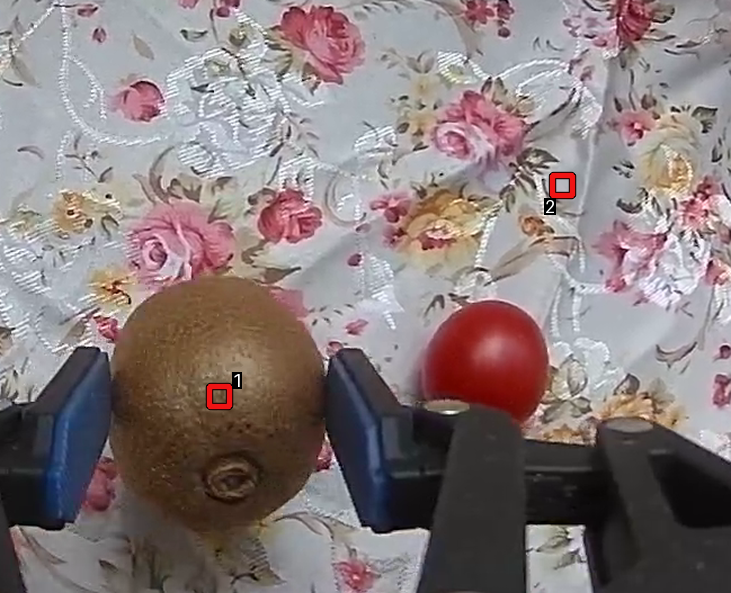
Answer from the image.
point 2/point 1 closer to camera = point 1
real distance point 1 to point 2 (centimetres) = 15.0
